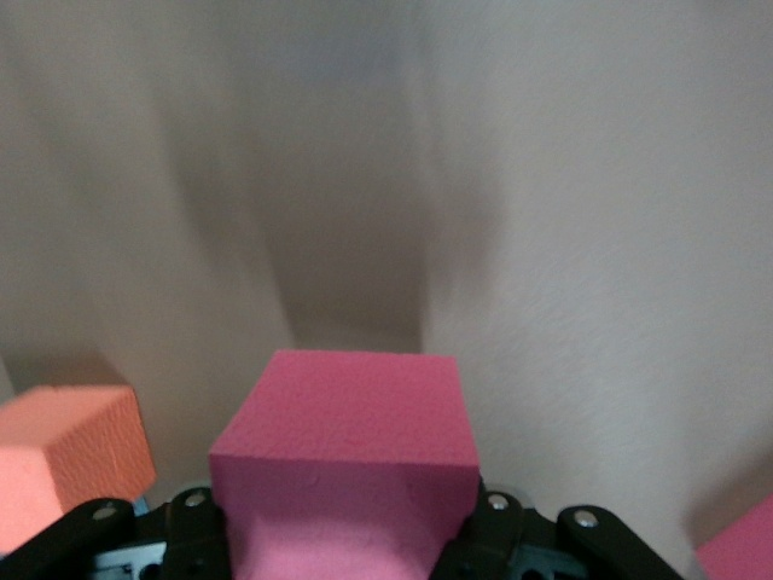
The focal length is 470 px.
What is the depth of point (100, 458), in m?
0.233
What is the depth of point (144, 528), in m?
0.103
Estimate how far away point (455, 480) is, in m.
0.100
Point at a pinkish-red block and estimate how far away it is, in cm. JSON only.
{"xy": [344, 462], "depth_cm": 9.9}
